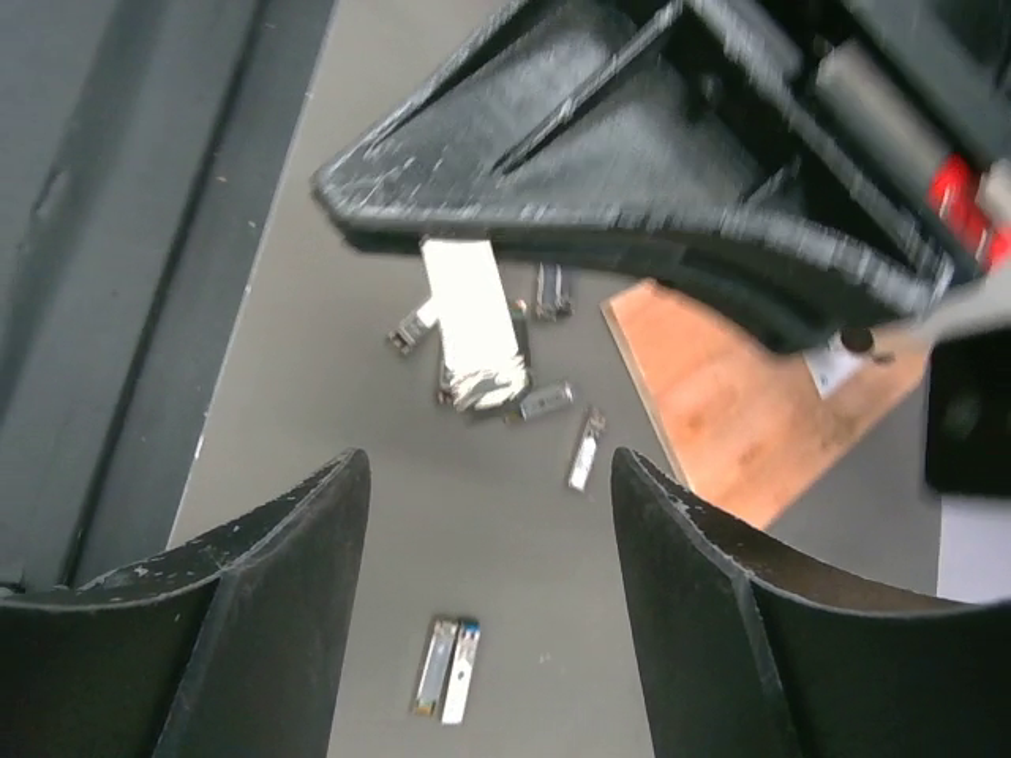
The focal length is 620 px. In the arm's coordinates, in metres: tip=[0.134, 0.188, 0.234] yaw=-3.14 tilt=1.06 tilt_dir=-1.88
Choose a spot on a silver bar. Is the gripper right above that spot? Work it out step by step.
Silver bar: pixel (594, 425)
Spot straight below the gripper: (294, 456)
Offset right in the image: about 0.201 m
Offset up in the image: about 0.024 m
Image right, in the arm's axes = (cos(yaw), sin(yaw)) = (cos(-3.14), sin(-3.14)) = (-1.000, -0.002)
Image up, in the arm's axes = (-sin(yaw), cos(yaw)) = (0.002, -1.000)
Move = offset right * image right + offset up * image up = 0.201 * (-1.000, -0.002) + 0.024 * (0.002, -1.000) = (-0.201, -0.024) m
Target = tip + move = (0.134, 0.188) + (-0.201, -0.024) = (-0.067, 0.164) m
Distance to move = sqrt((-0.201)^2 + (-0.024)^2) = 0.202 m
Lined up (within 0.02 m)? 0.202 >= 0.02, so no
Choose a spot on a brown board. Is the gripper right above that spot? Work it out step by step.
Brown board: pixel (749, 433)
Spot straight below the gripper: (294, 456)
Offset right in the image: about 0.349 m
Offset up in the image: about 0.021 m
Image right, in the arm's axes = (cos(yaw), sin(yaw)) = (cos(-3.14), sin(-3.14)) = (-1.000, -0.002)
Image up, in the arm's axes = (-sin(yaw), cos(yaw)) = (0.002, -1.000)
Move = offset right * image right + offset up * image up = 0.349 * (-1.000, -0.002) + 0.021 * (0.002, -1.000) = (-0.349, -0.022) m
Target = tip + move = (0.134, 0.188) + (-0.349, -0.022) = (-0.215, 0.166) m
Distance to move = sqrt((-0.349)^2 + (-0.022)^2) = 0.350 m
Lined up (within 0.02 m)? 0.350 >= 0.02, so no
